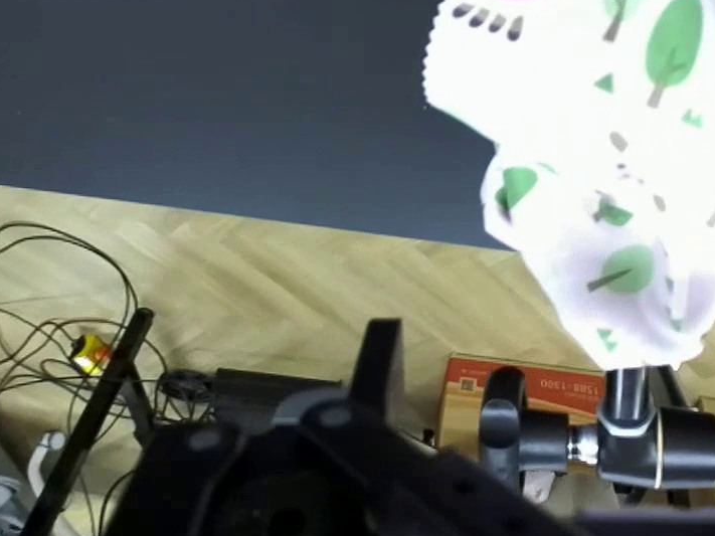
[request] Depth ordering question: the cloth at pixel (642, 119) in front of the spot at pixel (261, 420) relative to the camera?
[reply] Yes
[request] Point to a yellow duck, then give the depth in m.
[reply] I don't see any yellow duck in this image.
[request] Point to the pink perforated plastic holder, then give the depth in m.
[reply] The camera can't see the pink perforated plastic holder from here.
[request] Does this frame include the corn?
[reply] No
